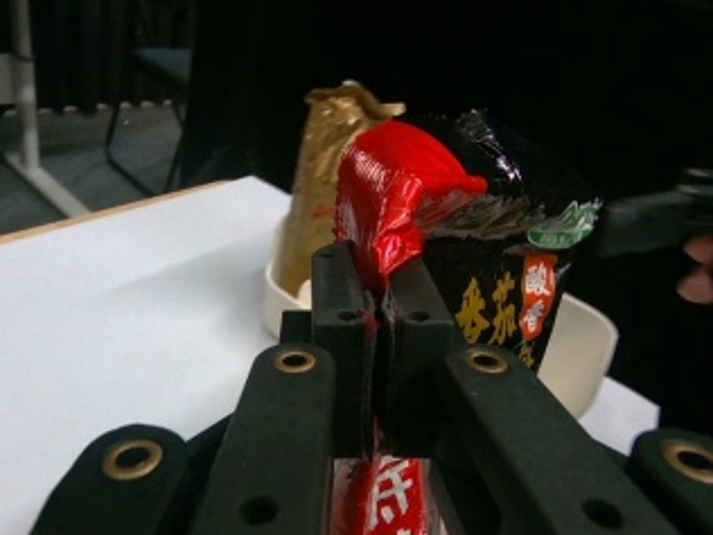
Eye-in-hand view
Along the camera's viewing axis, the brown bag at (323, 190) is 13.7 inches out.
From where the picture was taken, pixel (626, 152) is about 31.9 inches away.
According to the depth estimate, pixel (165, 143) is 84.0 inches from the camera.
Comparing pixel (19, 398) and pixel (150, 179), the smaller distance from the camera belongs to pixel (19, 398).
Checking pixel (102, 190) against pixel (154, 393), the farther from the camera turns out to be pixel (102, 190).
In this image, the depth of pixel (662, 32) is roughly 29.6 inches.
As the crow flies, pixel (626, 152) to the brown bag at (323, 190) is 25.8 inches.
